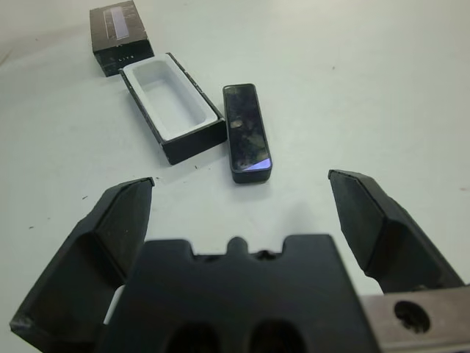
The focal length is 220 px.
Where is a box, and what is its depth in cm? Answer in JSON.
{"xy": [120, 40], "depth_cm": 21.1}
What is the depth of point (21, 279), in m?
0.12
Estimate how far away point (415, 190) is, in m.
0.14
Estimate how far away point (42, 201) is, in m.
0.15
